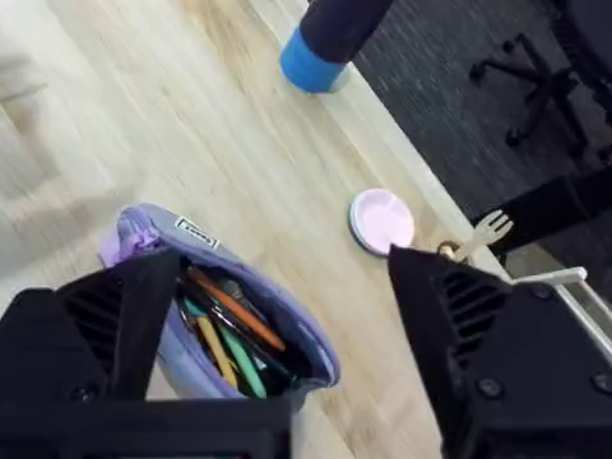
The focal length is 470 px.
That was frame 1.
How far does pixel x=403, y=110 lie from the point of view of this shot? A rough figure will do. 1.9 meters
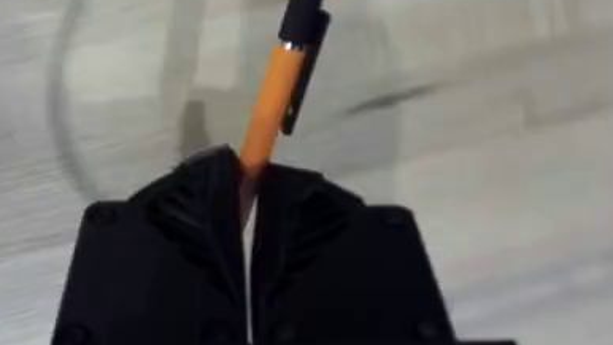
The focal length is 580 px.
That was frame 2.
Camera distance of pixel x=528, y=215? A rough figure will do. 0.3 meters
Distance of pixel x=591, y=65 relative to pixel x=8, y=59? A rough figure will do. 0.3 meters
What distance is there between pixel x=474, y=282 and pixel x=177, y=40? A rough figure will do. 0.2 meters
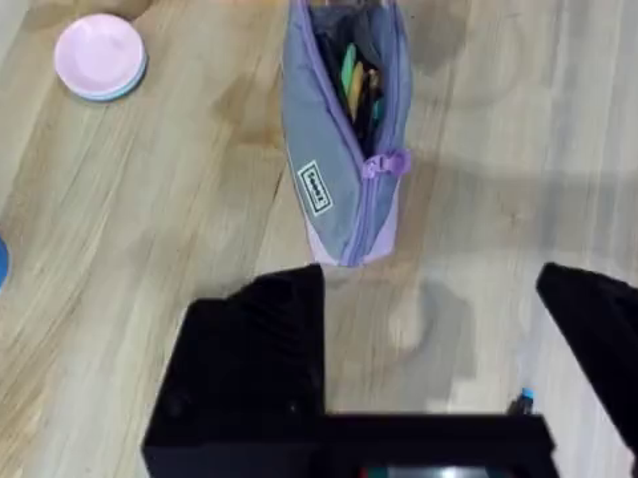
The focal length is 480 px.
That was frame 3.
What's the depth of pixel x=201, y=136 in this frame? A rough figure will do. 0.4 meters
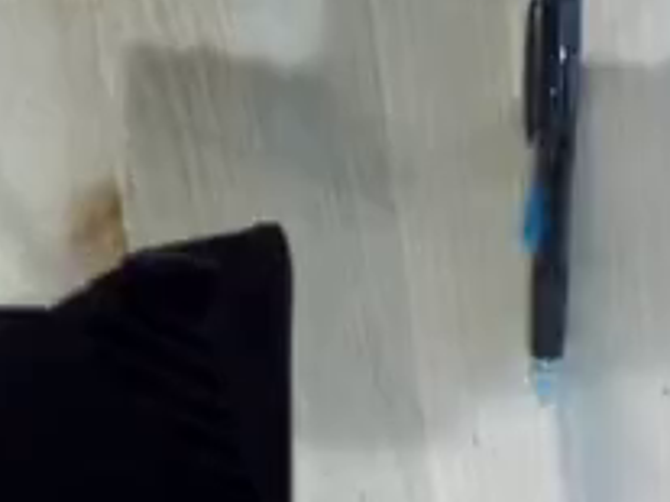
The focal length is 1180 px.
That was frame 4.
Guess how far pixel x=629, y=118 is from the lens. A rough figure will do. 0.4 meters
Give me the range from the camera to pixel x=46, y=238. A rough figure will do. 0.4 meters
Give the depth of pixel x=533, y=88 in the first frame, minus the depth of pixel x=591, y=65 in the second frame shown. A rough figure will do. 2.1 meters
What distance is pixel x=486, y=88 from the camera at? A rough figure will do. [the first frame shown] 2.3 meters
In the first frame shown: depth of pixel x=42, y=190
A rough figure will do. 0.4 meters
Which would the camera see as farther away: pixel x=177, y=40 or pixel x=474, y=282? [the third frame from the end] pixel x=474, y=282
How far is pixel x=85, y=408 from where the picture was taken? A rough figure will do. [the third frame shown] 0.4 meters
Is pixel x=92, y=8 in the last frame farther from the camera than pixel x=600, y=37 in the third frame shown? nope
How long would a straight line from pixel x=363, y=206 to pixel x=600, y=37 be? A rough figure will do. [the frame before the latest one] 0.3 meters
